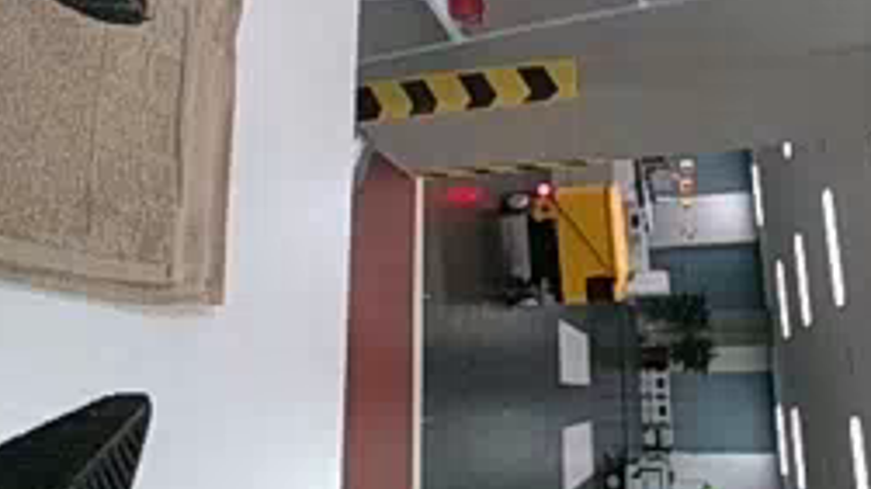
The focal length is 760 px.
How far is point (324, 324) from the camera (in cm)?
54.4
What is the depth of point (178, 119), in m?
0.39
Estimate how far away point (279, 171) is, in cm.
49.8
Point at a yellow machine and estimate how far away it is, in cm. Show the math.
Location: (563, 223)
Edges: (567, 189), (567, 303)
Size in the image = 303 − 189 = 114 px
Actual size ≈ 70.6 cm
Distance = focal length × actual size ÷ size in the image = 760 × 70.6 ÷ 114 = 470.7 cm
